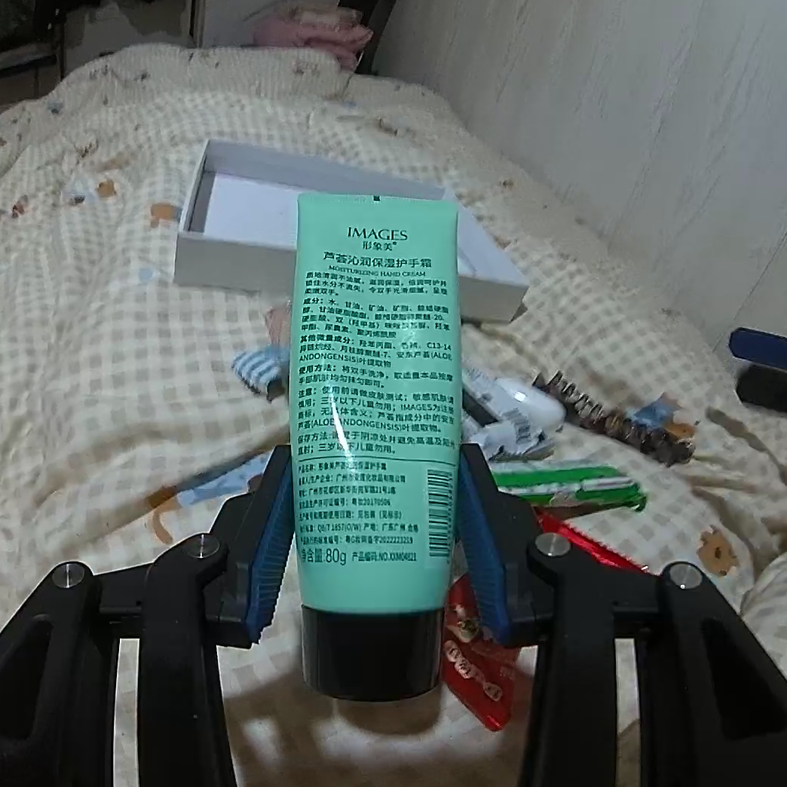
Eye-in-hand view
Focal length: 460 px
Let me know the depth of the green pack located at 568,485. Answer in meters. Estimated at 0.171 meters.
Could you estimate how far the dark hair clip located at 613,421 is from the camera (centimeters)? Its depth is about 27.4 centimeters.
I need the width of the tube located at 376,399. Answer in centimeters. Around 3.9 centimeters across.
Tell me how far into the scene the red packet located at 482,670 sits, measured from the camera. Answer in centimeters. 11.3 centimeters from the camera.
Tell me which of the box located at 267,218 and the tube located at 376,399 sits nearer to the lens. The tube is in front.
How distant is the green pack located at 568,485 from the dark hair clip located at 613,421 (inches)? roughly 5.1 inches
